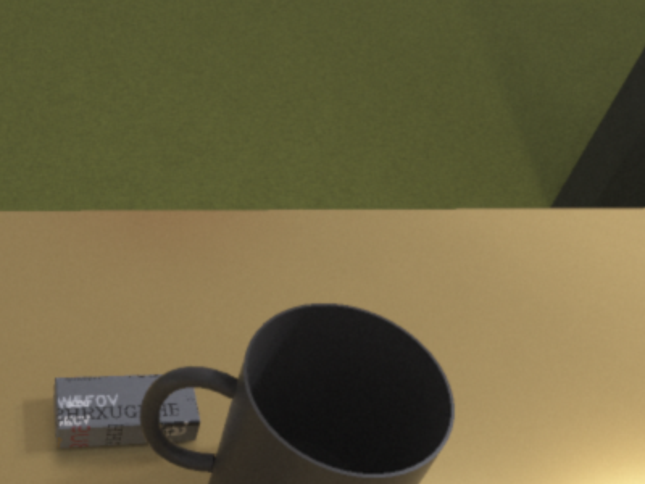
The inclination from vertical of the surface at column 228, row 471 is 1°.
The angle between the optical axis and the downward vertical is 50°.
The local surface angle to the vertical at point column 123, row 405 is 90°.
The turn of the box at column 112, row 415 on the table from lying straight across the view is 15°.
